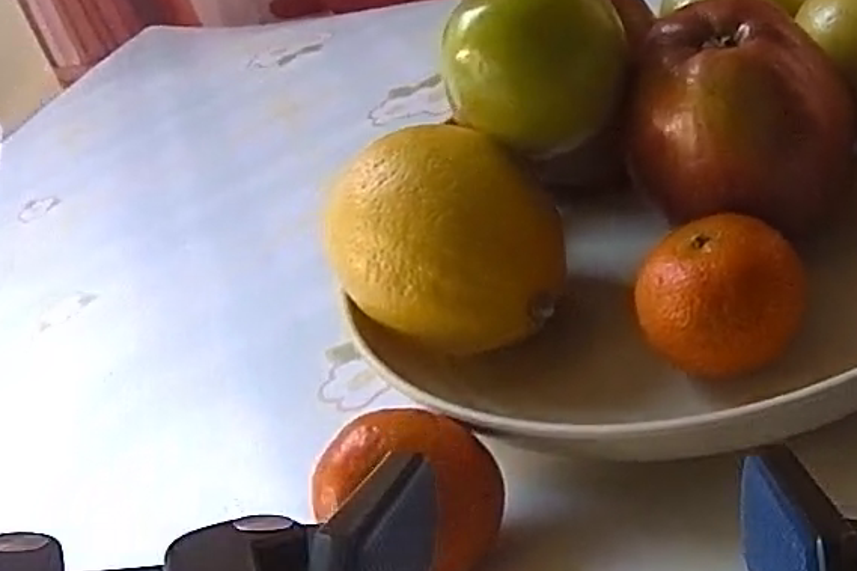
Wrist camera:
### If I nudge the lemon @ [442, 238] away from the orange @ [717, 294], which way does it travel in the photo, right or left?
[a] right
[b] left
b

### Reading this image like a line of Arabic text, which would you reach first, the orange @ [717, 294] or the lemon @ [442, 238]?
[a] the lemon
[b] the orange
b

